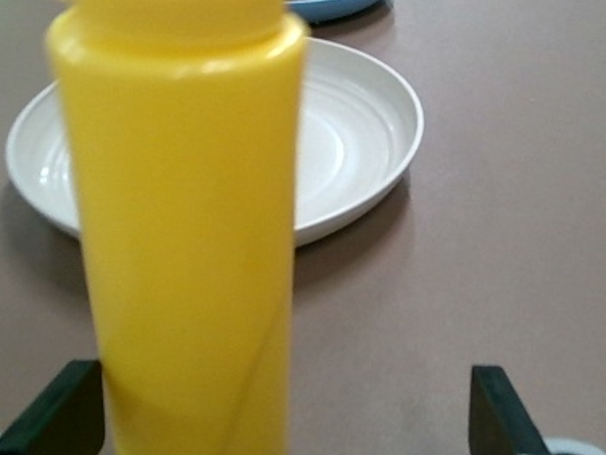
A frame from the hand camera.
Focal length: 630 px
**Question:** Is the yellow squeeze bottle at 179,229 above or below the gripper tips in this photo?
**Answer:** above

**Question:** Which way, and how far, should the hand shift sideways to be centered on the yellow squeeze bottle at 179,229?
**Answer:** left 17 mm

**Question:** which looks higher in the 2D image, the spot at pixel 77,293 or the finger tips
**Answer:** the spot at pixel 77,293

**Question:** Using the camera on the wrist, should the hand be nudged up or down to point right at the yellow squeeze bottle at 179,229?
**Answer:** up

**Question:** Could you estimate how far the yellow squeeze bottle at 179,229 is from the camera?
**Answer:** about 111 mm

